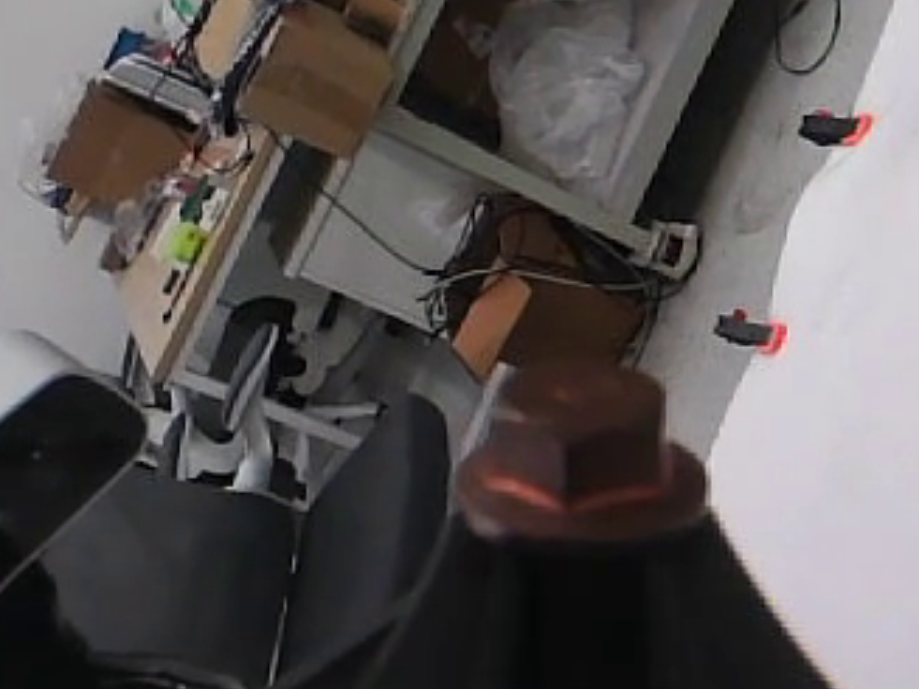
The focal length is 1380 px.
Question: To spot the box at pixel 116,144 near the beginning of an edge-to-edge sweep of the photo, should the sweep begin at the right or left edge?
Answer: left

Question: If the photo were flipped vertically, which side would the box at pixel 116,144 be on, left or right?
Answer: left

